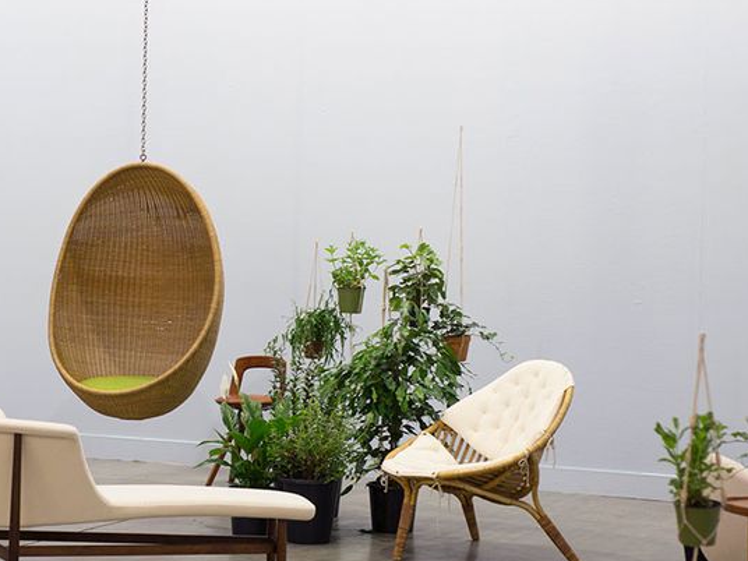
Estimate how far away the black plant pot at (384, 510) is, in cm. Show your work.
Endpoints: (384, 480), (384, 535)
Physical size ~ 23.9 cm
Size in pixels = 535 - 480 = 55 px
Focal length ~ 1820 px
Depth = focal length * physical size / size in pixels = 1820 * 23.9 / 55 = 790.9 cm
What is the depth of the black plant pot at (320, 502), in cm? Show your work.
Endpoints: (309, 479), (309, 545)
Physical size ~ 27.8 cm
Size in pixels = 545 - 479 = 66 px
Depth = focal length * physical size / size in pixels = 1820 * 27.8 / 66 = 766.6 cm
